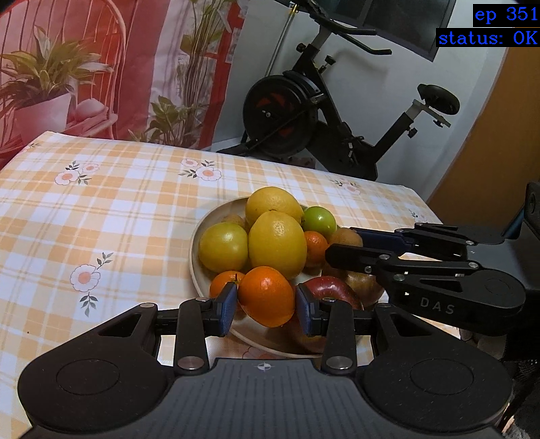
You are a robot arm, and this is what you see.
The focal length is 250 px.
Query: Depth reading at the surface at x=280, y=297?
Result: 5.6 inches
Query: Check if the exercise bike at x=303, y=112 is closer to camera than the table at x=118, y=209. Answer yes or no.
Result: no
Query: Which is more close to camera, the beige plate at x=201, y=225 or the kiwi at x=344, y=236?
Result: the kiwi
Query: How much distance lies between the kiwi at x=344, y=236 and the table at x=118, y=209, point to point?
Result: 9.5 inches
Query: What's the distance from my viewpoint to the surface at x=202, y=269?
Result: 8.4 inches
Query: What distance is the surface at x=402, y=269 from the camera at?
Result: 5.3 inches
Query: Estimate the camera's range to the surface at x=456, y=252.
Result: 6.1 inches
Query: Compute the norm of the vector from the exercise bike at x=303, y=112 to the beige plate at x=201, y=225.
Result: 44.7 inches
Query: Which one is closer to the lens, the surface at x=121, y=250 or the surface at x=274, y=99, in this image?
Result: the surface at x=121, y=250
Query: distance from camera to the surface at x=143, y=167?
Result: 13.0 inches
